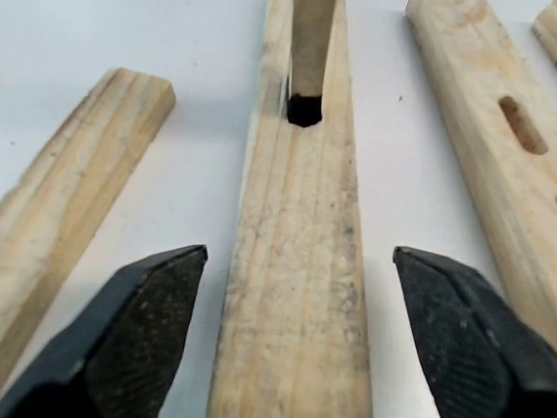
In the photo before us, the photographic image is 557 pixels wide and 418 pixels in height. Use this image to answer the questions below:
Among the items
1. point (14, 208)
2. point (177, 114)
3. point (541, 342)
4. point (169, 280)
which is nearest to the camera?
point (541, 342)

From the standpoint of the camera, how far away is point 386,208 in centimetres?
12.2

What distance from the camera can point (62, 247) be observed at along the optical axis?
0.334ft

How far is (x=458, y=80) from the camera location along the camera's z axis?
13.3 cm

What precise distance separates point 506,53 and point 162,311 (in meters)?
0.18

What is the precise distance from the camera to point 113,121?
125 millimetres

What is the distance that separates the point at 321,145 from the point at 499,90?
0.293 ft

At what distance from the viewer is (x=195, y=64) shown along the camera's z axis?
0.512 ft

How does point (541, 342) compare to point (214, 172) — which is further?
point (214, 172)

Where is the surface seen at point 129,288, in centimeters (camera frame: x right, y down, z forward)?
(-3.2, 1.7, 6.4)

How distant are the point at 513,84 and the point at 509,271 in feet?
0.28

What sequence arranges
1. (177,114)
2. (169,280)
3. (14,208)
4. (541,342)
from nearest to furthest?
(541,342) < (169,280) < (14,208) < (177,114)

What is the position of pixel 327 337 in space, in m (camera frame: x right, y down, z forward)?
(0.014, 0.036, 0.082)

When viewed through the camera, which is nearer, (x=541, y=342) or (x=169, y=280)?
(x=541, y=342)

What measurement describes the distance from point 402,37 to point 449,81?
58 mm

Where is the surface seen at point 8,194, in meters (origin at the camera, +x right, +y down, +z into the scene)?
(-0.092, -0.005, 0.105)

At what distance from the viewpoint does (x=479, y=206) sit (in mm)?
117

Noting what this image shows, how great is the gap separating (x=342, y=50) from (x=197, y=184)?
0.09 meters

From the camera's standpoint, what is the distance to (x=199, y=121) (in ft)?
0.46

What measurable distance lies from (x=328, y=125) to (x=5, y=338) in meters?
0.12

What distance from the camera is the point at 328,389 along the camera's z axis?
0.07 m

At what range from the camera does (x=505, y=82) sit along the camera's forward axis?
0.13 meters
